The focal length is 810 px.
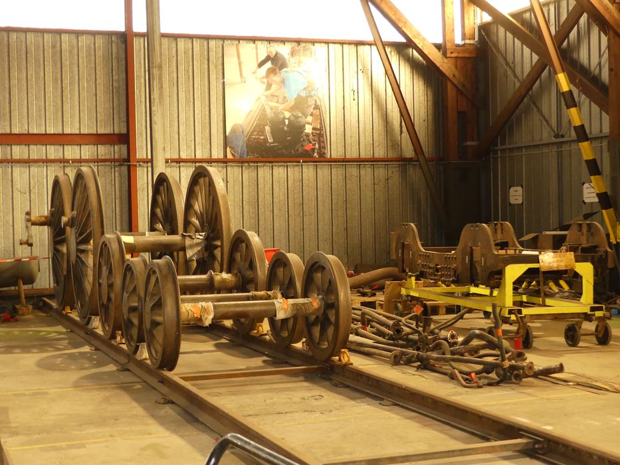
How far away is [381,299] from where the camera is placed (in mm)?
13164

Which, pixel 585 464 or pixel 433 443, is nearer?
pixel 585 464

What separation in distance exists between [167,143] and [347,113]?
391 cm

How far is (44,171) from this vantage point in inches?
610

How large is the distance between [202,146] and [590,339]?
30.0 ft

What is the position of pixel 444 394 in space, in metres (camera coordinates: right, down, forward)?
(1.16, 1.41, 7.03)

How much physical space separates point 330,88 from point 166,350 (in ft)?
36.4

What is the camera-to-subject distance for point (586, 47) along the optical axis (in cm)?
1444

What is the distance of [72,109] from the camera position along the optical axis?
1579 centimetres

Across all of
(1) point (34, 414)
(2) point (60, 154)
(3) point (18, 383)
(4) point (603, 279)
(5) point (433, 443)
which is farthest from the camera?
(2) point (60, 154)

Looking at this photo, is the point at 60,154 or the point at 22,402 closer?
the point at 22,402

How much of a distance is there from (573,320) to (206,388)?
642cm

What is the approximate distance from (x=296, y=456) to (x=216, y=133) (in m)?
12.7

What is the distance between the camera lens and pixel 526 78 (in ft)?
51.5

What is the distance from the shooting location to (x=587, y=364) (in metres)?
8.34

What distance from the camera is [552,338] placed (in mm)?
10180

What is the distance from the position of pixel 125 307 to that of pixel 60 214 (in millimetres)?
4301

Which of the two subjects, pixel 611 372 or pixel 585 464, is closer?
pixel 585 464

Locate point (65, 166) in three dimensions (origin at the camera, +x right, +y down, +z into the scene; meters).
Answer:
(-4.71, -1.27, 15.60)

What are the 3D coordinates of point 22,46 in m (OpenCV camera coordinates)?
(-5.49, -3.54, 15.45)

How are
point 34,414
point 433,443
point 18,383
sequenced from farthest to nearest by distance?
1. point 18,383
2. point 34,414
3. point 433,443

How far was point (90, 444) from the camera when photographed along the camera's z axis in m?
5.42

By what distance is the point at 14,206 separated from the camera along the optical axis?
1529cm
